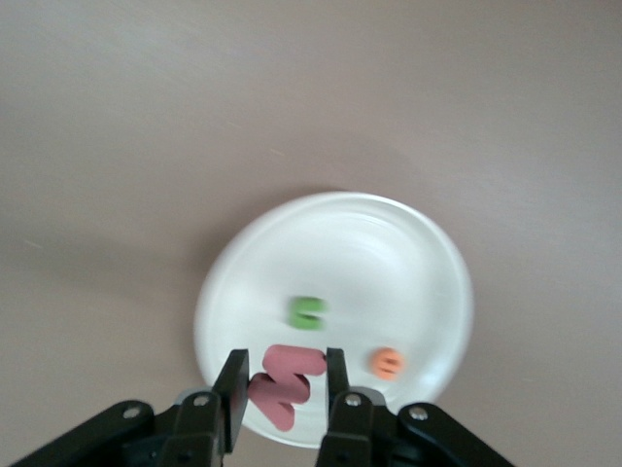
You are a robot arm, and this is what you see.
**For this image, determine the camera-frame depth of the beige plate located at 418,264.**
It's 284 mm away.

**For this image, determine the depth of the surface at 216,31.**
It's 237 mm away.

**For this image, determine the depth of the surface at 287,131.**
It's 258 mm away.

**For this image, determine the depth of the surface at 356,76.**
It's 258 mm away.

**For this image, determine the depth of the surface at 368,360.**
It's 301 mm away.

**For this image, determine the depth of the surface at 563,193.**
It's 308 mm away.

